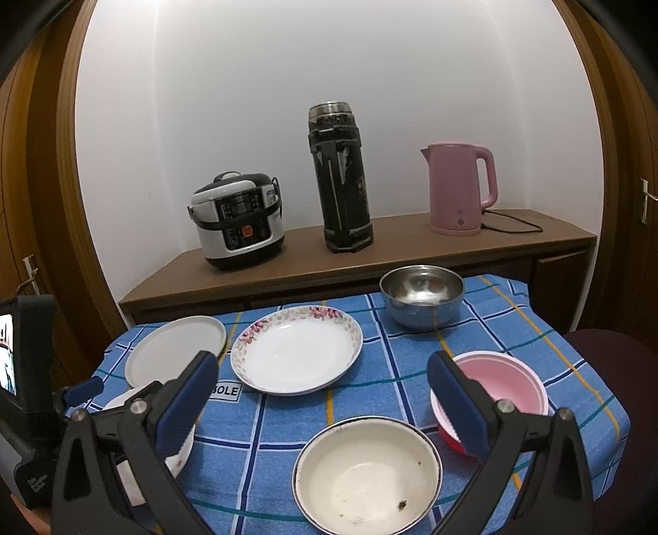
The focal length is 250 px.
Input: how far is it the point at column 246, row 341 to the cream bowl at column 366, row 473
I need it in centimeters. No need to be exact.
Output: 24 cm
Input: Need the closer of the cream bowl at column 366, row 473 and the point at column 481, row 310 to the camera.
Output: the cream bowl at column 366, row 473
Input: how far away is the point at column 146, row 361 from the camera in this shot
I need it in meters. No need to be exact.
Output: 0.34 m
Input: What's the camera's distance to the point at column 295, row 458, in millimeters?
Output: 191 mm
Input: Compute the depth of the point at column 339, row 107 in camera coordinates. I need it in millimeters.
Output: 436 mm
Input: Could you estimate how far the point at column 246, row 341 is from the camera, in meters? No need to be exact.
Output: 0.34 m
